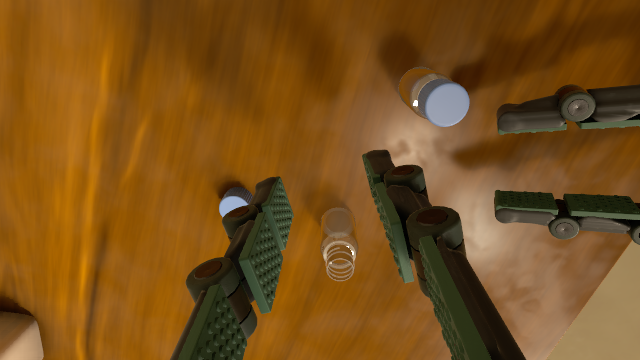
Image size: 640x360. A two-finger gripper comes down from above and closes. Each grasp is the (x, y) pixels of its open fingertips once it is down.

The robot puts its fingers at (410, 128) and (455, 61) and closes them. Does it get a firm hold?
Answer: Yes

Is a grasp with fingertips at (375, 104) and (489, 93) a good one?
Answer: Yes

